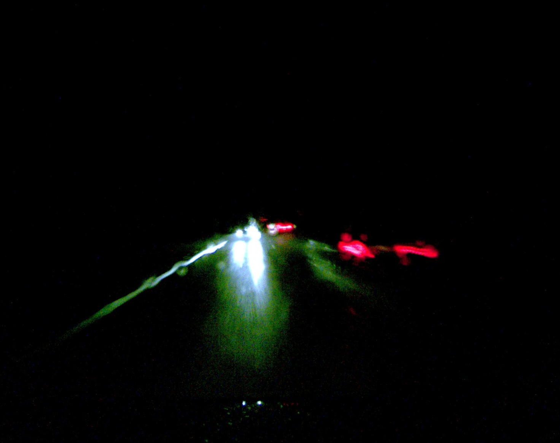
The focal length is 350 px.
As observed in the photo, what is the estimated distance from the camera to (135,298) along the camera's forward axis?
739cm

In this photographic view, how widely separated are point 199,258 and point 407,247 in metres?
11.6

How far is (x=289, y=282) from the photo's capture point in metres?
9.58

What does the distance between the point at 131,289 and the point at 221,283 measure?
100 inches

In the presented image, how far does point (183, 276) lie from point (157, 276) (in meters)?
1.30

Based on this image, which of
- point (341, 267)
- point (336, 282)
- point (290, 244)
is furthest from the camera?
point (290, 244)

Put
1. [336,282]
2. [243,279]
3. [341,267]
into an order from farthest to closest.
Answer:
[243,279] > [336,282] > [341,267]

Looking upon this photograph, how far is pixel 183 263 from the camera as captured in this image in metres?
13.1

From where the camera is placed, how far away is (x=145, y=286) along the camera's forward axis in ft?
28.1

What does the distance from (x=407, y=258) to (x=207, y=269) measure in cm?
779

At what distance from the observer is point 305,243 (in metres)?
26.0

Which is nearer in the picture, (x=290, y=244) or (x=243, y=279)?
(x=243, y=279)

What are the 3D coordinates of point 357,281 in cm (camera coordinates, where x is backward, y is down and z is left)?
(-748, 126, -162)

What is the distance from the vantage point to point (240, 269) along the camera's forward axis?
1222 centimetres

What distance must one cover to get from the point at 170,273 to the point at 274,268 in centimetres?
365

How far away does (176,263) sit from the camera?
12.7 meters

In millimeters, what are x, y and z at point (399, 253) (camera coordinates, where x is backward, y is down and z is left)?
(-6558, 580, -2160)

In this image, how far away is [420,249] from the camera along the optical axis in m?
6.42

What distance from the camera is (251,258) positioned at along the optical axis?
1585 cm

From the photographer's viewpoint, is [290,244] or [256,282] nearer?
[256,282]

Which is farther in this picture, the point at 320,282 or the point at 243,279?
the point at 243,279

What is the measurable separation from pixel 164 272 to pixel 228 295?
397cm

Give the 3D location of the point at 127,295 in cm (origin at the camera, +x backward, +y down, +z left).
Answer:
(-728, 164, 335)
